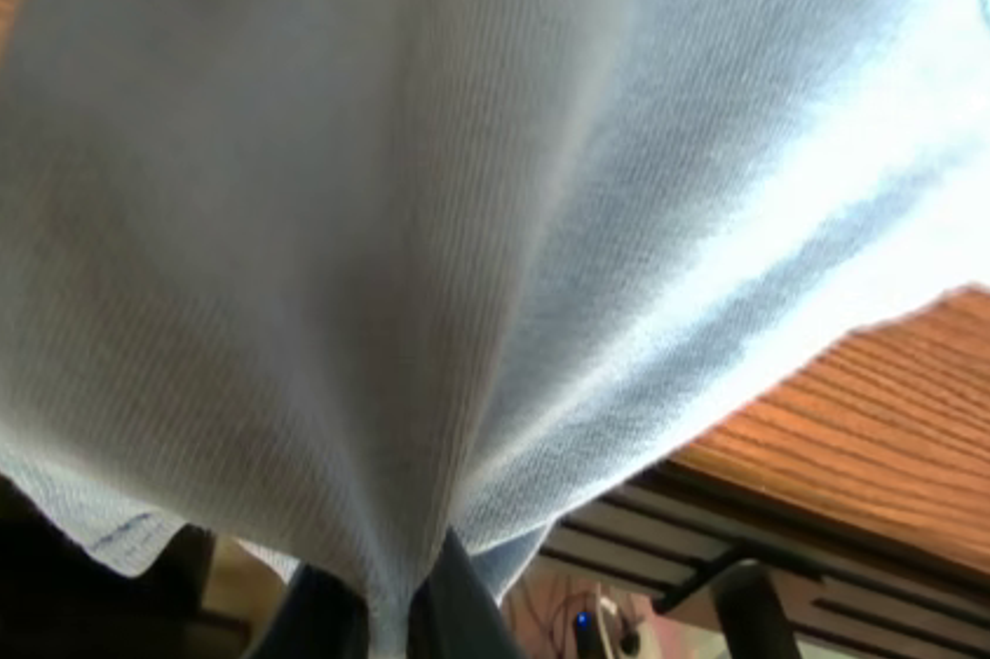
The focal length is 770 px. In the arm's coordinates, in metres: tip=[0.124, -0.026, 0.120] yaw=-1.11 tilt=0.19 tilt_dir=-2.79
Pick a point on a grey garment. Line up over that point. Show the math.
Grey garment: pixel (709, 181)
Where the gripper would land: (403, 93)
Gap right in the image: about 0.070 m
Gap up in the image: about -0.003 m
Image right, in the arm's axes = (cos(yaw), sin(yaw)) = (cos(-1.11), sin(-1.11)) = (0.445, -0.896)
Image up, in the arm's axes = (-sin(yaw), cos(yaw)) = (0.896, 0.445)
Move = gap right * image right + gap up * image up = 0.070 * (0.445, -0.896) + (-0.003) * (0.896, 0.445) = (0.028, -0.064) m
New position = tip + move = (0.124, -0.026) + (0.028, -0.064) = (0.152, -0.090) m
Length of the move = sqrt(0.028^2 + (-0.064)^2) = 0.070 m
Lined up before moving (within 0.02 m)? 0.070 >= 0.02, so no
